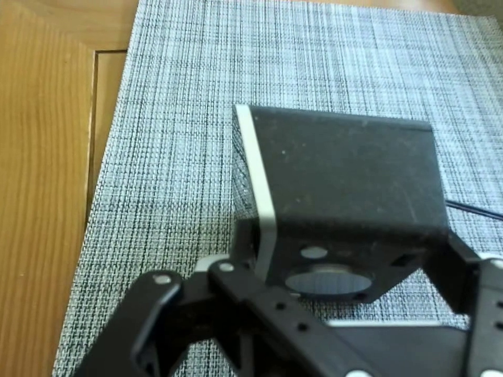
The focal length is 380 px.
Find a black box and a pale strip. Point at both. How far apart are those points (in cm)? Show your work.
Black box: pixel (348, 183), depth ≈ 14.4 cm
Pale strip: pixel (259, 173), depth ≈ 14.1 cm
Gap across the image ≈ 3.4 cm
Depth gap = 14.4 − 14.1 = 0.3 cm
Total distance = √(gap across the image² + depth gap²) = √(3.4² + 0.3²) = 3.4 cm
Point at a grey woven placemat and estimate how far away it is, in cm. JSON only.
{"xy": [175, 131], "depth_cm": 26.6}
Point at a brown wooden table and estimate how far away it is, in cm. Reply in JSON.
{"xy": [34, 183], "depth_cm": 23.5}
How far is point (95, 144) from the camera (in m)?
0.25
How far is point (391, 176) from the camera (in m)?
0.15
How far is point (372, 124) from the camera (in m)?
0.16
